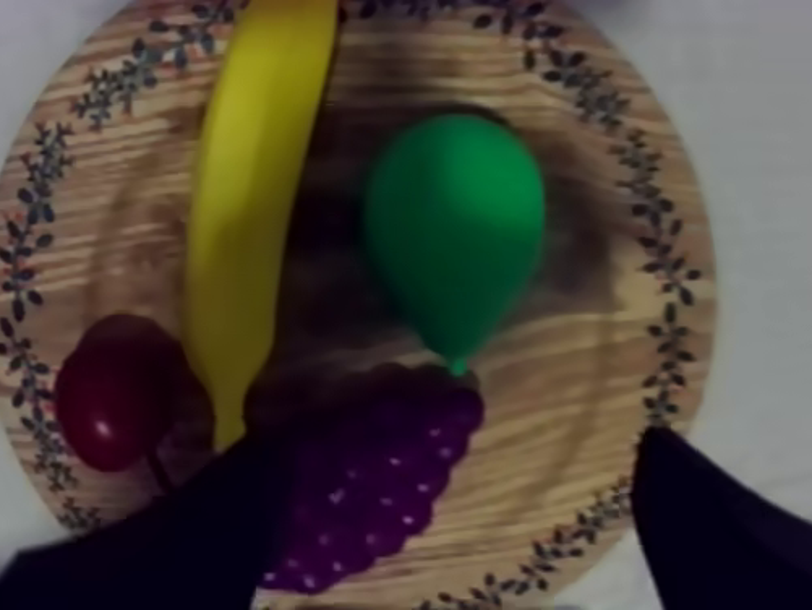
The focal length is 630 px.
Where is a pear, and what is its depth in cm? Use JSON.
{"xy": [454, 219], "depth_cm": 19.1}
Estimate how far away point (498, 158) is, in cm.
19.0
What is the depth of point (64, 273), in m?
0.208
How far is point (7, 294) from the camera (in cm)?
20.1
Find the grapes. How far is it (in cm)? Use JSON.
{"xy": [363, 471], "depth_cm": 21.4}
